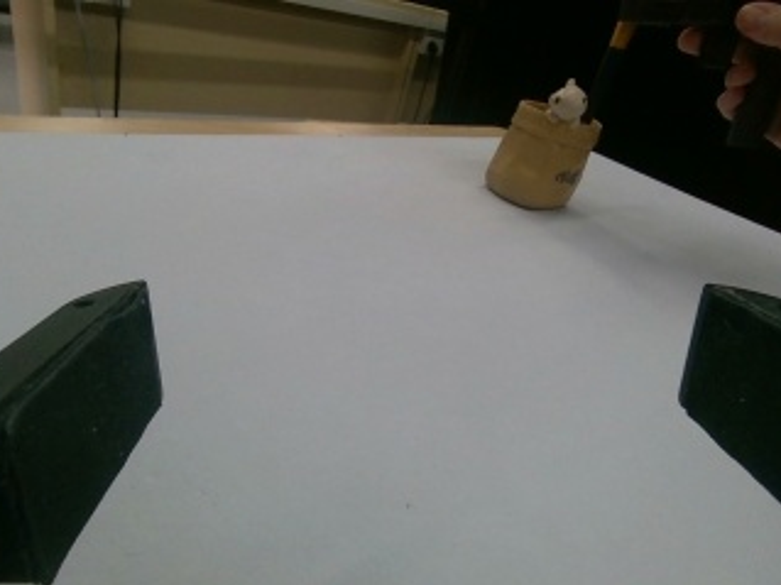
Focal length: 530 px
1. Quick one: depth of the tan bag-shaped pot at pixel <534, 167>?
17.5 in
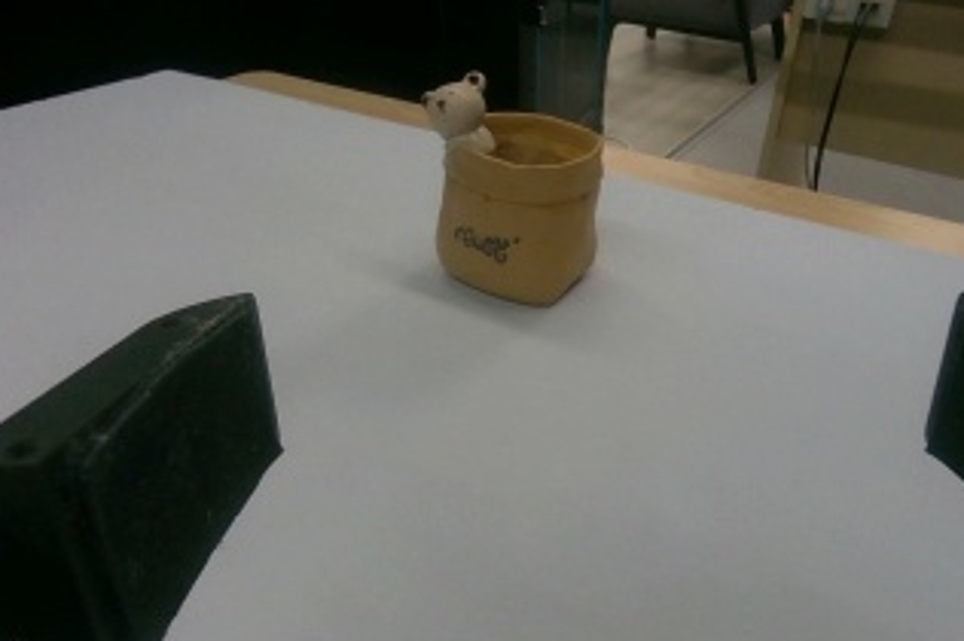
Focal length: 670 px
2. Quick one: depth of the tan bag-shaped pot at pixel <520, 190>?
12.1 in
